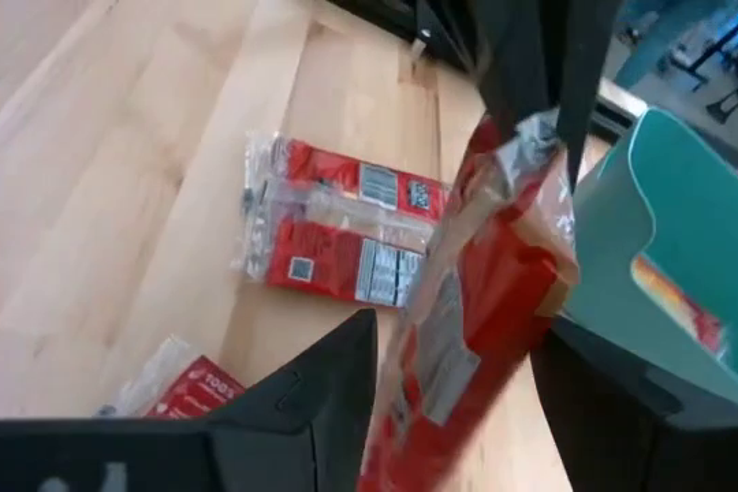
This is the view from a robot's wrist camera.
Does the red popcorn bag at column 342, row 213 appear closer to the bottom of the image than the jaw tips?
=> Nope.
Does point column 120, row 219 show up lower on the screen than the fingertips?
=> Nope.
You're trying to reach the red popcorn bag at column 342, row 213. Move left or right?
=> Left.
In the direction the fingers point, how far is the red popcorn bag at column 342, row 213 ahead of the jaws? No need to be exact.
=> Roughly 0.18 m.
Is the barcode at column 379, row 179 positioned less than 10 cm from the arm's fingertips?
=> Nope.
